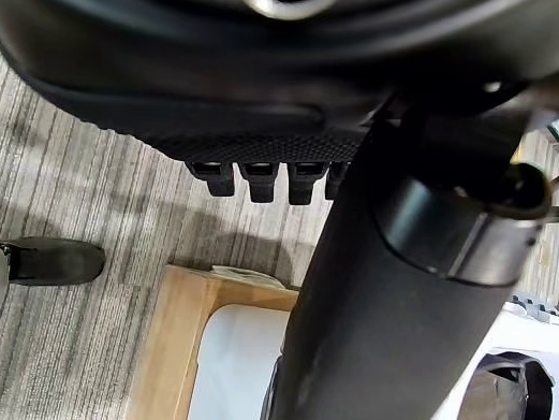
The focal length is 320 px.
The depth at the point at (372,310) is 7.8 cm.
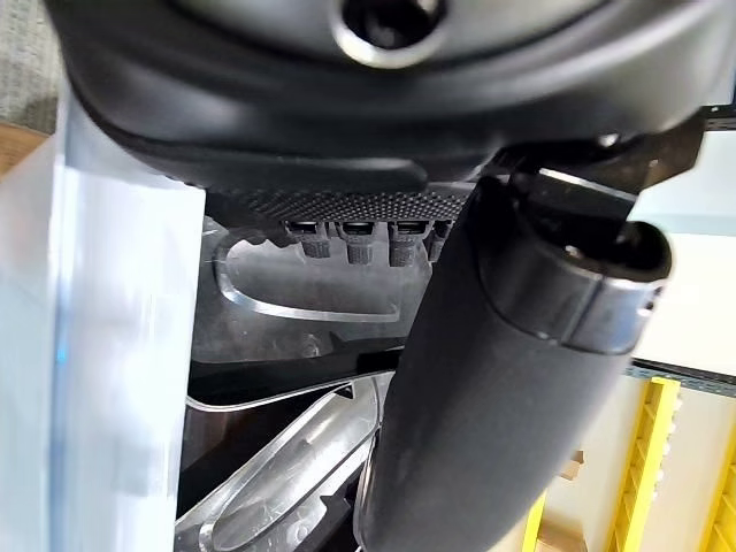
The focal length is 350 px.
The depth at the point at (74,457) is 12.8 cm.
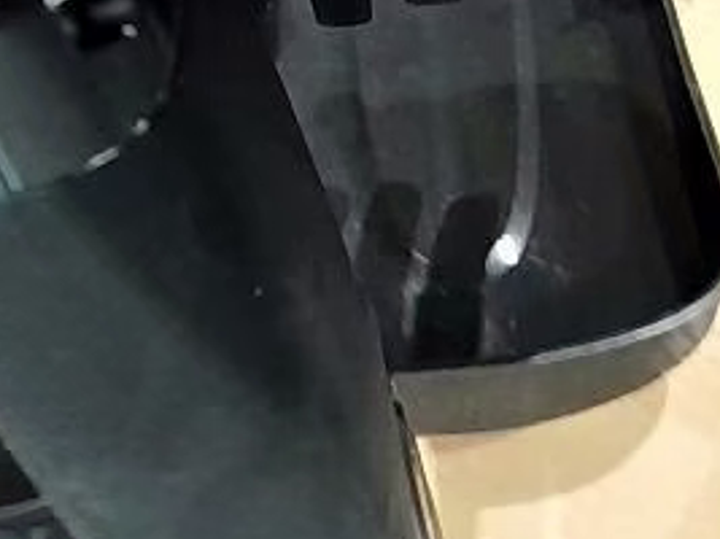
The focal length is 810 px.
The depth at the point at (76,276) is 6.1 cm.
